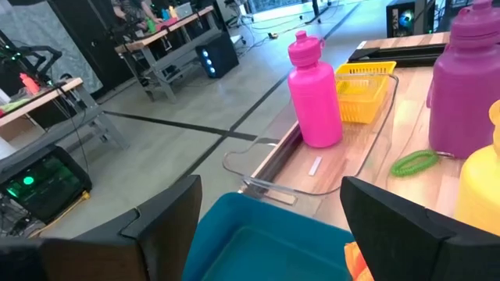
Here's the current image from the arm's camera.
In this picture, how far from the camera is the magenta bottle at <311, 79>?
Approx. 37.3 centimeters
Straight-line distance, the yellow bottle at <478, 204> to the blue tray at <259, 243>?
Approx. 24.4 centimeters
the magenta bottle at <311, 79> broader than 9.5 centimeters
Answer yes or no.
No
